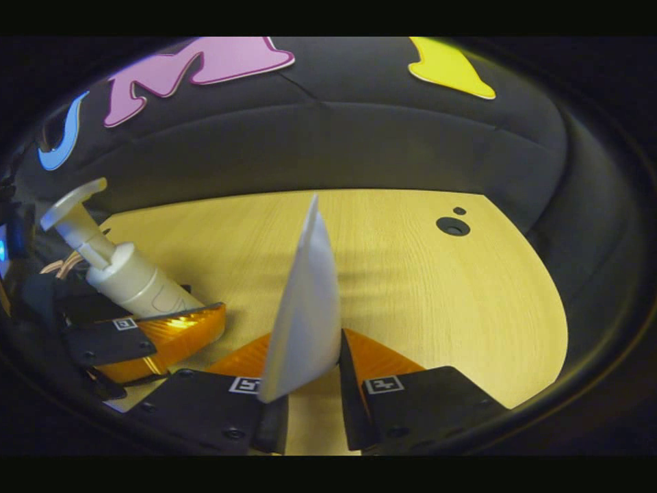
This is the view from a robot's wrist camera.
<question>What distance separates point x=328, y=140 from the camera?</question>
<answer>Approx. 31.7 centimetres</answer>
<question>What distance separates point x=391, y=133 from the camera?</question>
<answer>Approx. 29.3 centimetres</answer>
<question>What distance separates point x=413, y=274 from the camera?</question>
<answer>Approx. 21.9 centimetres</answer>
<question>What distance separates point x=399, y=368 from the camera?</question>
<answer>Approx. 8.4 centimetres</answer>
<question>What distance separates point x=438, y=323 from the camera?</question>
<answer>Approx. 16.6 centimetres</answer>
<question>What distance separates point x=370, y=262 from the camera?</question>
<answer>Approx. 24.3 centimetres</answer>
